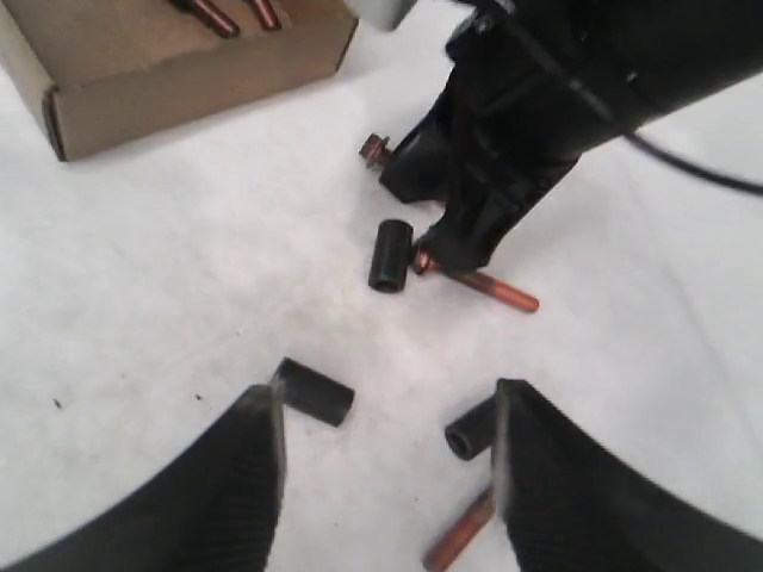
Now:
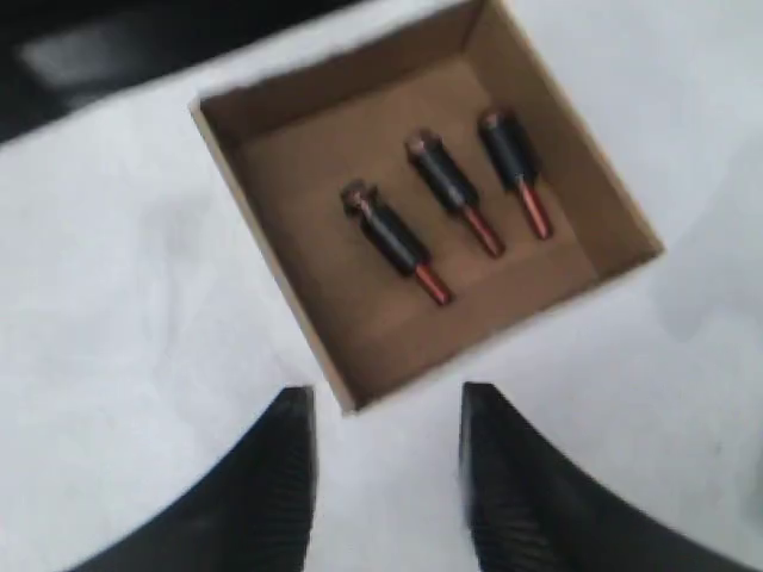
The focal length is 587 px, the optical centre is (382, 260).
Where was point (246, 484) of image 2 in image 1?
on the gripper
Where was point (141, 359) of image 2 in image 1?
out of view
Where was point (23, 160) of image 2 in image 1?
out of view
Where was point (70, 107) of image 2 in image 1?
out of view
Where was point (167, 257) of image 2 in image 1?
out of view
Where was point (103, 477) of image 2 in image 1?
out of view
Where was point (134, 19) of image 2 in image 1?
out of view
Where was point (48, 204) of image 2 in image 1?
out of view
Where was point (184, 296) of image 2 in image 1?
out of view
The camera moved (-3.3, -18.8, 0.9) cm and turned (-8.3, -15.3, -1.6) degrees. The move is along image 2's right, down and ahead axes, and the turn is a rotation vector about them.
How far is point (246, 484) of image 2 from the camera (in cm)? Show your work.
Same point in image 1: it moves with the camera, so can't triangulate
Estimated depth ≈ 8.0 cm
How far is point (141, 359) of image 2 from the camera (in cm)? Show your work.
Same point in image 1: out of view, so can't triangulate
Estimated depth ≈ 28.0 cm
